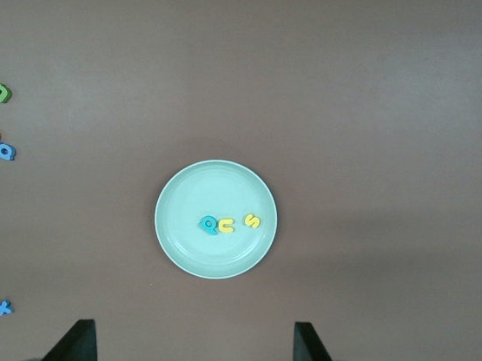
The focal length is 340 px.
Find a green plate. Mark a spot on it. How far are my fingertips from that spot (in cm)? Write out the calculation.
Where the fingertips would meet: at (198, 329), depth: about 16.4 cm
Green plate: at (192, 249), depth: about 57.3 cm
Forward = object depth - fingertip depth = 57.3 - 16.4 = 40.9 cm
Right of the fingertips: about -3.7 cm
Down from the fingertips: about 1.3 cm
Straight-line distance = sqrt(forward^2 + right^2 + down^2) = sqrt(40.9^2 + (-3.7)^2 + 1.3^2) = 41.1 cm
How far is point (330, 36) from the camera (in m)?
0.515
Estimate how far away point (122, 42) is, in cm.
52.0
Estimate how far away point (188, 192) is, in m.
0.556
